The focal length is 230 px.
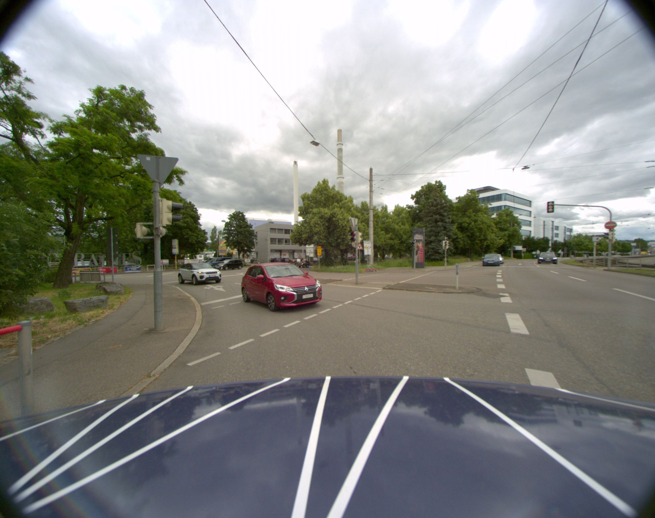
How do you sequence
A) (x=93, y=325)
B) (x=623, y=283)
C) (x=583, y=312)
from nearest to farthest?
1. (x=583, y=312)
2. (x=93, y=325)
3. (x=623, y=283)

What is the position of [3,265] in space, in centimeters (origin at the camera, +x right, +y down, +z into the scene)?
(-588, 7, 416)

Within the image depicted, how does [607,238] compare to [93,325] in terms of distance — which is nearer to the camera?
[93,325]

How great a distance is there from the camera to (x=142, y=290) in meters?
15.0

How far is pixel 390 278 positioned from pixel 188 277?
15072 millimetres

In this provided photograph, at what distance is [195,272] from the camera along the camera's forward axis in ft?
54.9

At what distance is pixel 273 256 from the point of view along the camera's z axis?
250ft

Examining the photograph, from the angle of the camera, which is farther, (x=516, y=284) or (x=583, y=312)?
(x=516, y=284)

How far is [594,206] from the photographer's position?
1911 cm

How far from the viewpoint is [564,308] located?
603cm

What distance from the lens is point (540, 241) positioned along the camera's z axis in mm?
79208

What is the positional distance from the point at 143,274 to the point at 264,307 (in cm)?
3026

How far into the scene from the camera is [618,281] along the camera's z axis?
10.6m

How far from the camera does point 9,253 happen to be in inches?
179

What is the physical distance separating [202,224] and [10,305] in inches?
1875

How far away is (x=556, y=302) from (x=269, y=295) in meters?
8.43

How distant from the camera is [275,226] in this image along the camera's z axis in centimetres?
7330

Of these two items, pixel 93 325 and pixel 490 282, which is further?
pixel 490 282

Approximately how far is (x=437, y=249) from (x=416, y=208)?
47.8 feet

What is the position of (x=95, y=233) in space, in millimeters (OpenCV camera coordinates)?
(-39591, -4712, 39104)

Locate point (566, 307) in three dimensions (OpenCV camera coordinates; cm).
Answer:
(630, 122, 609)

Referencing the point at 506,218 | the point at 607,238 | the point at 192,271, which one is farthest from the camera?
the point at 506,218

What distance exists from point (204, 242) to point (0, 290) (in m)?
41.4
